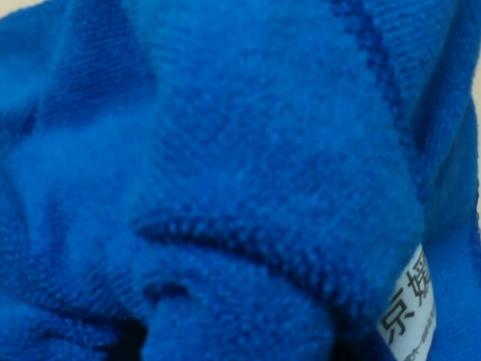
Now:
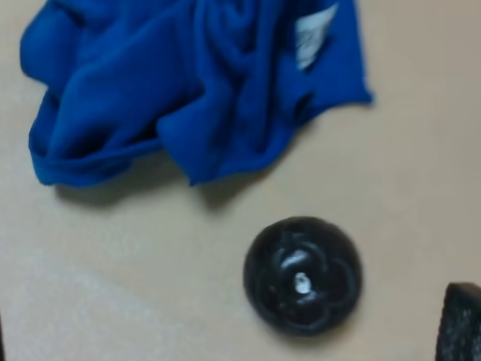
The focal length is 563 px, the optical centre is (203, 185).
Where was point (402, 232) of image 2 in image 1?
out of view
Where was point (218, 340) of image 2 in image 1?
out of view
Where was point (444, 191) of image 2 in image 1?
out of view
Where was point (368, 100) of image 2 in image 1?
out of view
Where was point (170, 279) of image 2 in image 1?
out of view
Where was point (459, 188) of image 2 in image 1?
out of view
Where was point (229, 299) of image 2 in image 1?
out of view
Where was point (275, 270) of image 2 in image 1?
out of view
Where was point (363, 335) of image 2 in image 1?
out of view
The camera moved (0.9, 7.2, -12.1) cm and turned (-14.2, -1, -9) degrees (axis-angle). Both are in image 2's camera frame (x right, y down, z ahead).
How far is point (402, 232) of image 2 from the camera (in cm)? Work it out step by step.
Match in image 1: out of view, so can't triangulate
Depth: about 29.2 cm
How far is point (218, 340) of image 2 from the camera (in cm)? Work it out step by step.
Match in image 1: out of view, so can't triangulate
Depth: about 30.1 cm
